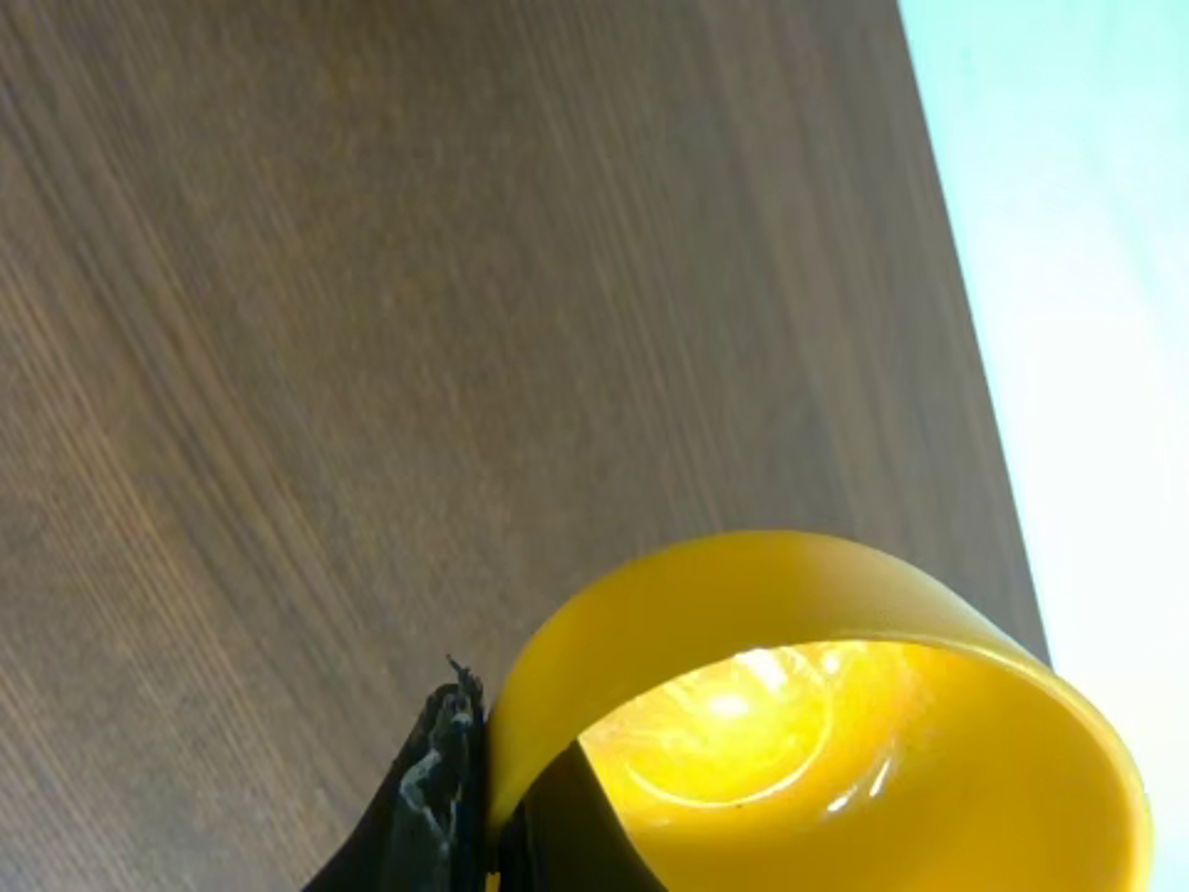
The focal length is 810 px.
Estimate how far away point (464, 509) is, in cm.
27.9
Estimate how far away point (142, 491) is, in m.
0.223
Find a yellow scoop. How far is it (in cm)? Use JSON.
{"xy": [838, 744], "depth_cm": 11.7}
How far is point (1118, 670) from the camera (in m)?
0.485
